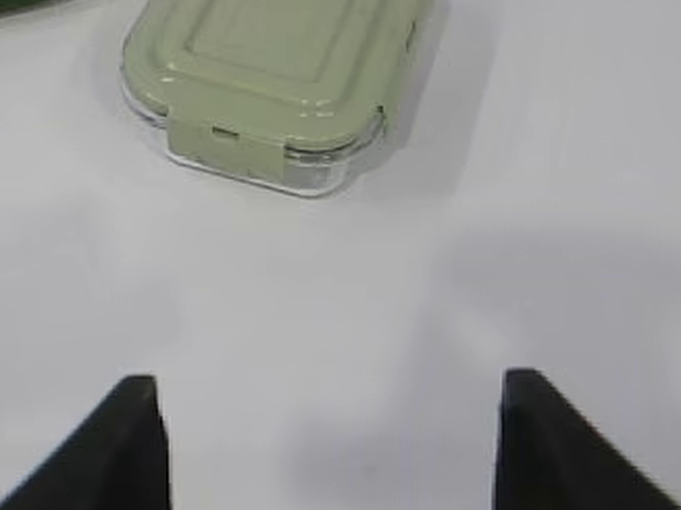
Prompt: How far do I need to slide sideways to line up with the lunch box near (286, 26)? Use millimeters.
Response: From here, 11 mm to the left.

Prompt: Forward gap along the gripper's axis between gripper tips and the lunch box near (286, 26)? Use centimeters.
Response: About 29 cm.

